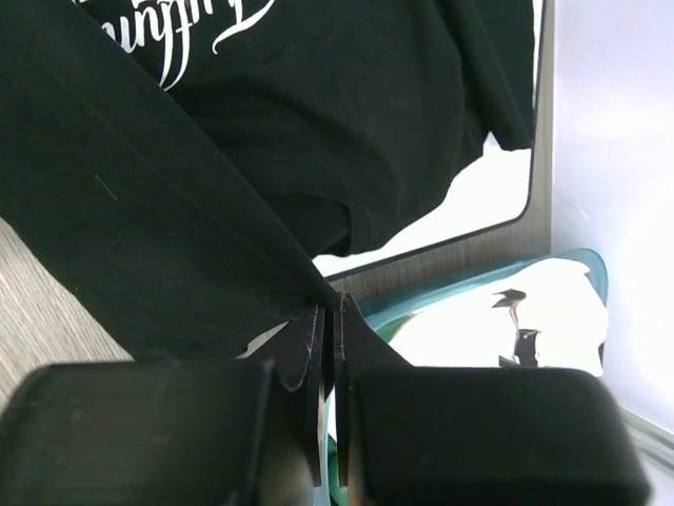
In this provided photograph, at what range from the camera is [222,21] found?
250mm

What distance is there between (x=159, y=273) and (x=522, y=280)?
303 millimetres

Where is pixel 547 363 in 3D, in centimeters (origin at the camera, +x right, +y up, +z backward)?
(22.3, -11.8, -43.8)

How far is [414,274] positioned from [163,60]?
273 millimetres

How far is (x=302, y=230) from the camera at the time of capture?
29.4 cm

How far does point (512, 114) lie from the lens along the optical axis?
348 millimetres

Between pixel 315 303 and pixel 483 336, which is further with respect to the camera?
pixel 483 336

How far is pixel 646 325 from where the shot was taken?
0.449 meters

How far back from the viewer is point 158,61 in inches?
9.34

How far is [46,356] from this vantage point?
0.842 ft

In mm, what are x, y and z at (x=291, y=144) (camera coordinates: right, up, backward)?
(-33, 75, -286)

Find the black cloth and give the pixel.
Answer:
(211, 190)

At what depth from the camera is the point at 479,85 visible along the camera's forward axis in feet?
1.126

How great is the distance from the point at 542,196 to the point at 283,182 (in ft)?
1.087

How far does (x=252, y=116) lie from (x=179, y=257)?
103 mm

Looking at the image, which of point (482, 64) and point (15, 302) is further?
point (482, 64)

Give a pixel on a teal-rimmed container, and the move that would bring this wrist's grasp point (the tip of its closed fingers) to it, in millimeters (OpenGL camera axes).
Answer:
[548, 276], offset (199, -5, -234)

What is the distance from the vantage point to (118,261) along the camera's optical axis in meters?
0.254

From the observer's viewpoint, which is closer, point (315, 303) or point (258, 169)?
point (315, 303)
